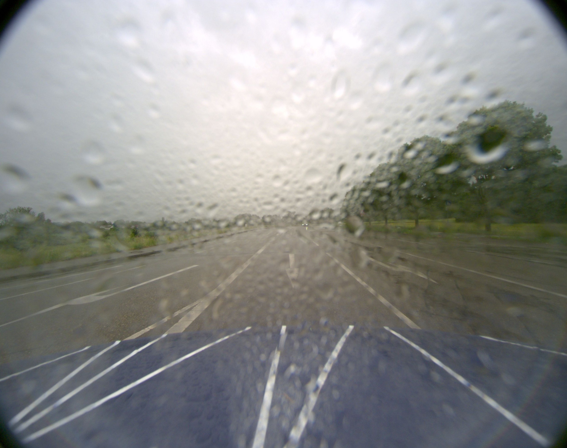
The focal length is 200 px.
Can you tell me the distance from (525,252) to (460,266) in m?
10.1

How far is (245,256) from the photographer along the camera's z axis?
33.2 ft

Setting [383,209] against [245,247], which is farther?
[383,209]

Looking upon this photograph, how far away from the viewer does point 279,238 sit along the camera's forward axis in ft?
63.1

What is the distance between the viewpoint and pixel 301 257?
9.14 m

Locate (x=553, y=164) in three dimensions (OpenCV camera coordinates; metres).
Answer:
(19.74, -4.54, 14.61)

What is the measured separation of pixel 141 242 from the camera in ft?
53.1

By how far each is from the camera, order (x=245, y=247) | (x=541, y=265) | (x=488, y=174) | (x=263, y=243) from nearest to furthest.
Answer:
(x=541, y=265) < (x=245, y=247) < (x=263, y=243) < (x=488, y=174)

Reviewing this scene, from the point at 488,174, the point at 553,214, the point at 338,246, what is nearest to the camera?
the point at 338,246

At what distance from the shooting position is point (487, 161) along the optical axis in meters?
15.3

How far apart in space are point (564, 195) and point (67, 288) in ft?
208

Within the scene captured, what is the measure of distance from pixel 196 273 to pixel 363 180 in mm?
37853

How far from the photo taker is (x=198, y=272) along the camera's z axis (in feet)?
23.8

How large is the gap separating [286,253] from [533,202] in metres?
58.2

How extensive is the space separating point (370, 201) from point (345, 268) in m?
33.0

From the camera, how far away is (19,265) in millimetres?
8976

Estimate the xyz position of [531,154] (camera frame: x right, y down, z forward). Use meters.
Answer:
(17.38, -5.05, 13.99)

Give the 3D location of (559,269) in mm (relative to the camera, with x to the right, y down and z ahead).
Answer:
(8393, 1331, 6083)

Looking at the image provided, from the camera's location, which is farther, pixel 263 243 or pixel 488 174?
pixel 488 174

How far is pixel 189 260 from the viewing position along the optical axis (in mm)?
9748

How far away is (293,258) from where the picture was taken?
8.84 meters

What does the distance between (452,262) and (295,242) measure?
391 inches

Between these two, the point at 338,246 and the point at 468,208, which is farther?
the point at 468,208
